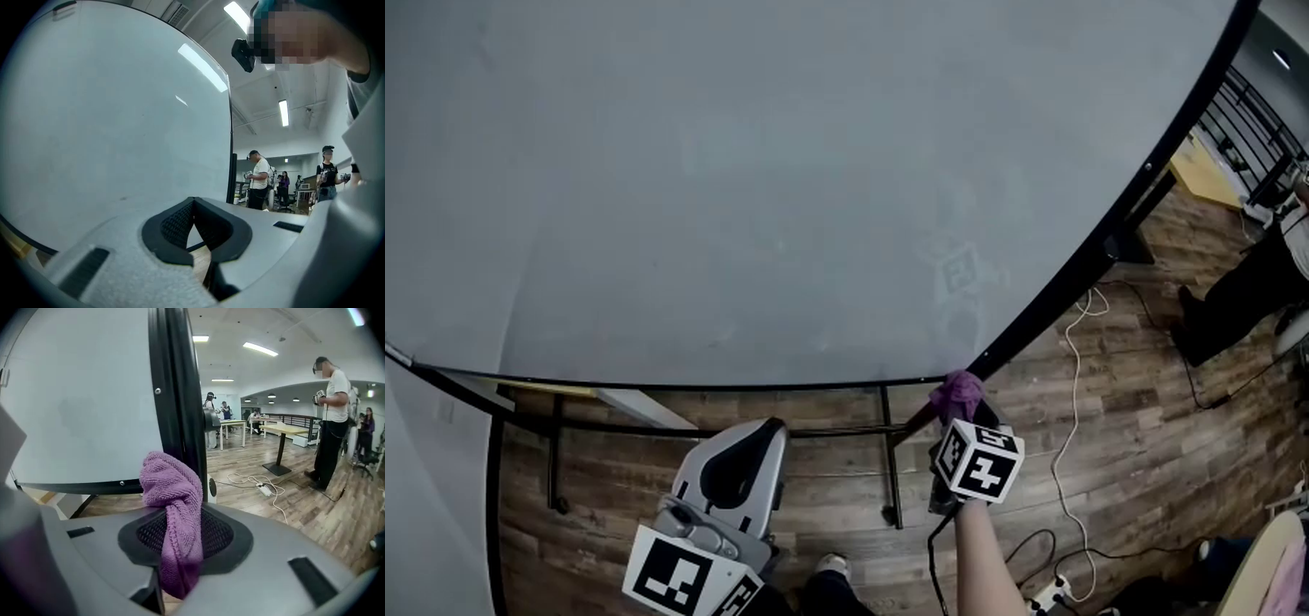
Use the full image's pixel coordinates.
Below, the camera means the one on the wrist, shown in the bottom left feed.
Estimate the real-world distance between the spot at pixel (148,390) and the purple cloth at (171,506).
Answer: 121 mm
The spot at pixel (243,391) from the spot at pixel (142,416), distance?
Answer: 5621 mm
Estimate how far from the lens the purple cloth at (171,506) is.
Answer: 90 mm
Figure out whether the spot at pixel (232,382) or the spot at pixel (142,416) is nearer the camera.
Answer: The spot at pixel (142,416)
How far back from the lens is the spot at pixel (148,390)?
Answer: 81 mm
Report the point-to-point distance between the spot at pixel (256,500) and the spot at pixel (224,387).
Answer: 4807 mm
From the spot at pixel (232,382), how far is the spot at pixel (155,428)?
Answer: 5423 mm
